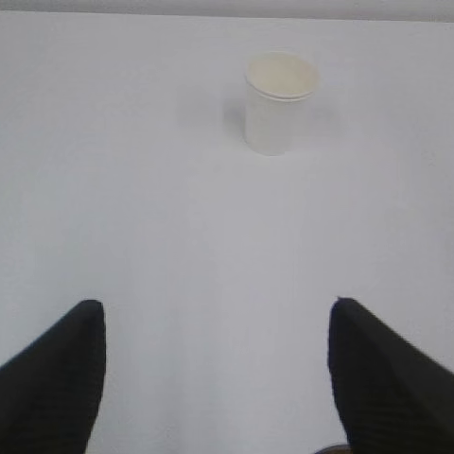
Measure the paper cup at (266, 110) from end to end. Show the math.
Real span ≈ 10.2 cm
Endpoints: (251, 147), (291, 54)
Apparent span = √((291 − 251)² + (147 − 54)²) = 101 px
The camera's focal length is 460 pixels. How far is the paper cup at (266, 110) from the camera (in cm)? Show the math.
Distance = focal length × real span ÷ apparent span = 460 × 10.2 ÷ 101 = 46.5 cm
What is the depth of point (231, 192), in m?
0.470
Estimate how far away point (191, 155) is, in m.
0.500
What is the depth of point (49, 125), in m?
0.520
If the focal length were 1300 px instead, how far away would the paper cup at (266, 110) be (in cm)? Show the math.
Distance = focal length × real span ÷ apparent span = 1300 × 10.2 ÷ 101 = 131.3 cm
